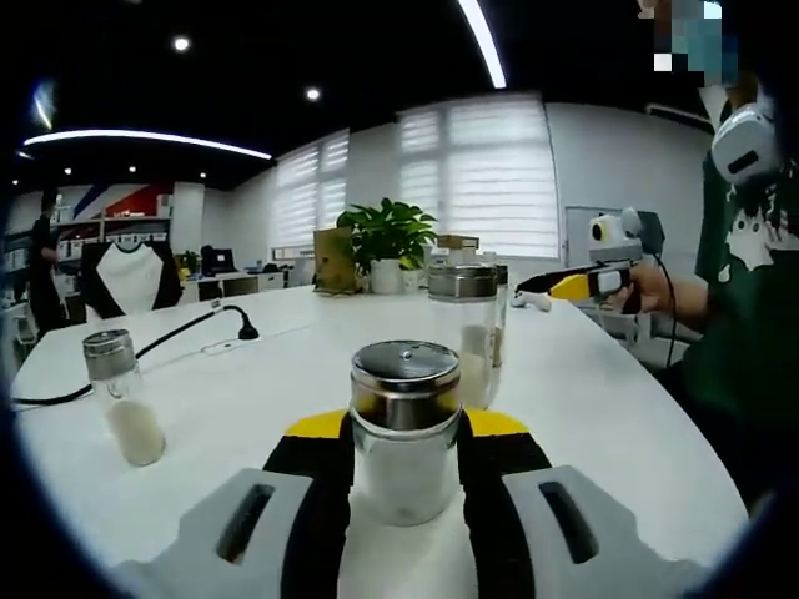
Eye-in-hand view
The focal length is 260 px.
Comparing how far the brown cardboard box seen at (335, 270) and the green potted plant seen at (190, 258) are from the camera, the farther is the green potted plant.
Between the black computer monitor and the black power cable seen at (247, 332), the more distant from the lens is the black computer monitor.
